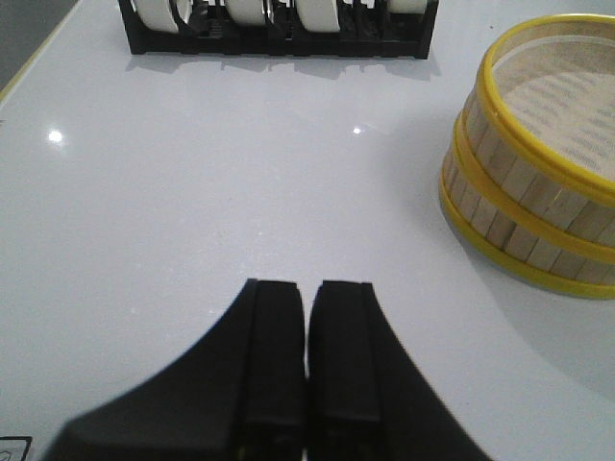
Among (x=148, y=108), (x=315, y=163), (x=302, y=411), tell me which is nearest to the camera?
(x=302, y=411)

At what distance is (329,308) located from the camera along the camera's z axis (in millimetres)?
103

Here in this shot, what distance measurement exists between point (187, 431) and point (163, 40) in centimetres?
64.1

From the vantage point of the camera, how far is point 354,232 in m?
0.418

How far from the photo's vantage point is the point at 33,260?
38.8 centimetres

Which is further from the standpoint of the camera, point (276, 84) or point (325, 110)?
point (276, 84)

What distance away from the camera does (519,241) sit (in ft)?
1.205

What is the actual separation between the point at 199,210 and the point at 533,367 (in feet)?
0.975

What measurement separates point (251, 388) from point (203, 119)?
488 millimetres

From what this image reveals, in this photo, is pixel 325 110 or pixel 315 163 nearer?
pixel 315 163

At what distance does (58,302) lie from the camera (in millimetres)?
361

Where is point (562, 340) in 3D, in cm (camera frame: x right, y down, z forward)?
(18.6, 9.6, 34.7)

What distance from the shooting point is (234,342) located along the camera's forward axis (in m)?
0.087

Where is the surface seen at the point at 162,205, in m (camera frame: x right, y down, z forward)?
(-0.134, -0.004, 0.436)

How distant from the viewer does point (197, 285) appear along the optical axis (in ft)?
1.226

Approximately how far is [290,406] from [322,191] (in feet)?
1.258

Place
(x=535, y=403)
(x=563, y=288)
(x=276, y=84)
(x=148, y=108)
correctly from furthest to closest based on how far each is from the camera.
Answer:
(x=276, y=84)
(x=148, y=108)
(x=563, y=288)
(x=535, y=403)

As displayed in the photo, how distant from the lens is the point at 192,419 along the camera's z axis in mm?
66

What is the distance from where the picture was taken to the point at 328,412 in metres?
0.075

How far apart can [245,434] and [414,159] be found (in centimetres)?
44.5

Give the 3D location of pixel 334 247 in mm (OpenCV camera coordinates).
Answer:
(23, 33, 405)

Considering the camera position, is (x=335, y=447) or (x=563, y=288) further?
(x=563, y=288)

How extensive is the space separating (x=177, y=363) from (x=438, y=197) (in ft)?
1.317
